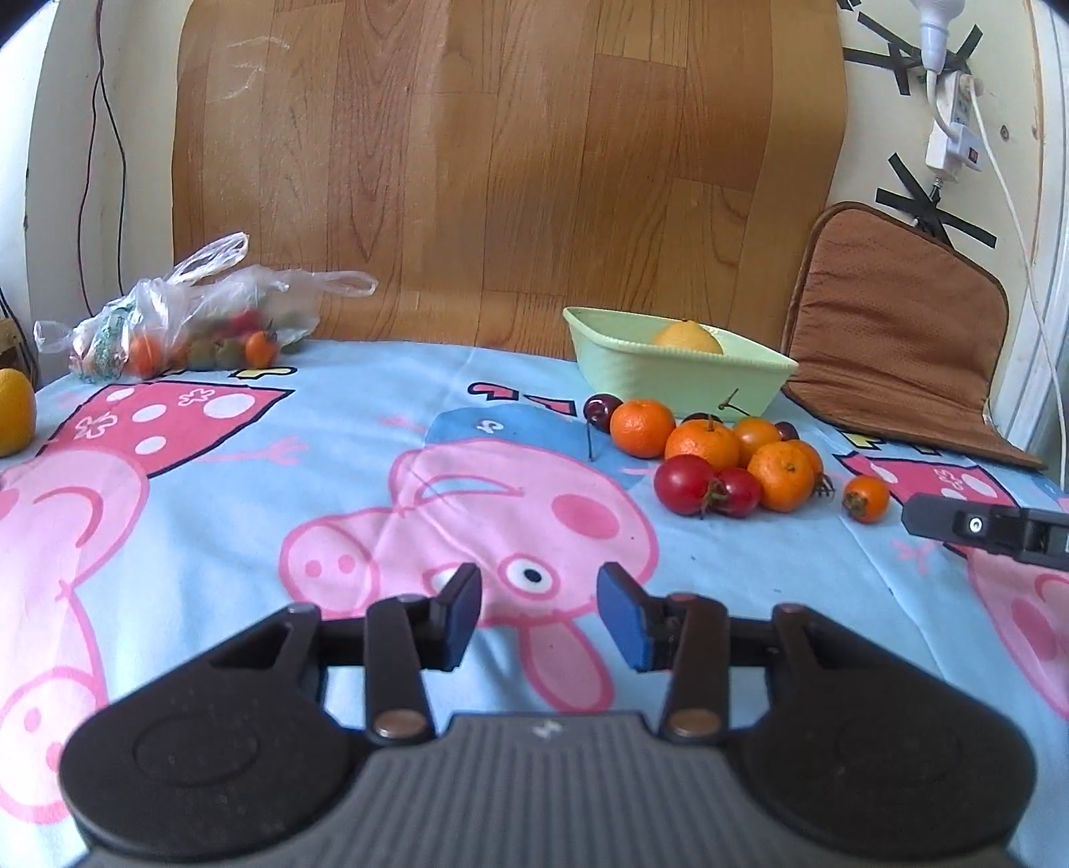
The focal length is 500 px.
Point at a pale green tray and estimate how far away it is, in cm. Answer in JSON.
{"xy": [618, 360], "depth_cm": 31.7}
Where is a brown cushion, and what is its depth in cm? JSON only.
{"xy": [896, 326], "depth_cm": 46.5}
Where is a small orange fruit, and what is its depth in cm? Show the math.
Pixel: (640, 426)
Opposite edges: (628, 454), (652, 401)
Apparent size = √((652 − 628)² + (454 − 401)²) = 58 px
True size ≈ 3.4 cm
Depth = focal length × true size ÷ apparent size = 500 × 3.4 ÷ 58 = 29.3 cm
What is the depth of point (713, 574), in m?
0.200
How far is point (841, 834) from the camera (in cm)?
3.5
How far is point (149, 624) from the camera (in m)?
0.130
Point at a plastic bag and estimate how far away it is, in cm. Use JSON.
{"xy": [172, 324], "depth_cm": 32.1}
